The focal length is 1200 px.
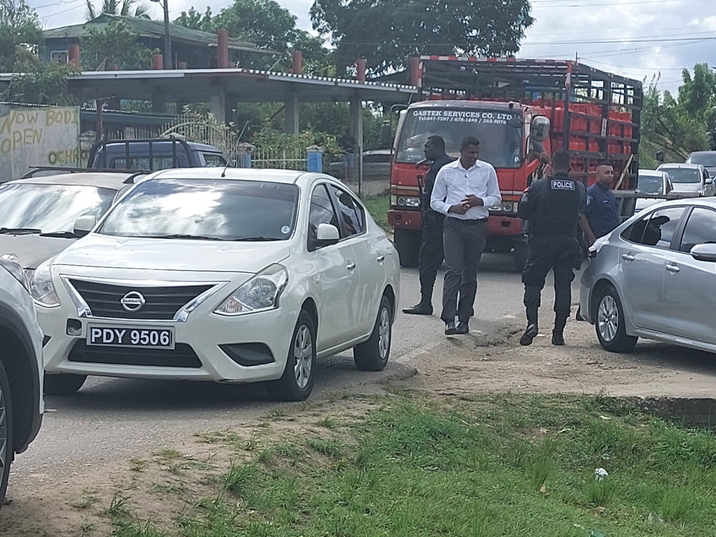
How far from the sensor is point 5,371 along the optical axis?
5.00 m

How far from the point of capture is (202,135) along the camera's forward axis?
28.9 metres

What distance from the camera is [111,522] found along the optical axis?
4836 millimetres

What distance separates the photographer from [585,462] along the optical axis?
762 centimetres

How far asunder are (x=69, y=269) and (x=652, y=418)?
4159mm

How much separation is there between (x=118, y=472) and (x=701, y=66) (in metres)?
66.2

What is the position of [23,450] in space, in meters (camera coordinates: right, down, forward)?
(-1.47, 0.80, 5.27)

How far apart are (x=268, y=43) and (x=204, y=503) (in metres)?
75.7

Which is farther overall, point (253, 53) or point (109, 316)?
point (253, 53)

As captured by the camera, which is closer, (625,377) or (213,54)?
(625,377)

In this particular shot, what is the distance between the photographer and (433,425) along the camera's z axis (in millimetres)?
7301

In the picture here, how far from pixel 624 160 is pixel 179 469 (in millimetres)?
19190

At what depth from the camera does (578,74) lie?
20781mm

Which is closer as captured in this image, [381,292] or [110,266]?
[110,266]

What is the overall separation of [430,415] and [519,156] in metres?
11.1

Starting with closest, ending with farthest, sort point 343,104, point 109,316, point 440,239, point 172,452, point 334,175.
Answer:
point 172,452 → point 109,316 → point 440,239 → point 334,175 → point 343,104

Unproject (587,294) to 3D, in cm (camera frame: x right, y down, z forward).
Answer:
(231, 26, 1209)

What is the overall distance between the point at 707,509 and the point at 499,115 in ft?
40.1

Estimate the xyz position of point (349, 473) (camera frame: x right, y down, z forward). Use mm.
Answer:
(-45, 1055, 6180)

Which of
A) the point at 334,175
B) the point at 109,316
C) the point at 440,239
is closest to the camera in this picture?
the point at 109,316

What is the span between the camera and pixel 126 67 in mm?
53312

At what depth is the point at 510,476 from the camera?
6742 mm

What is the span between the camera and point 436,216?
12867 millimetres
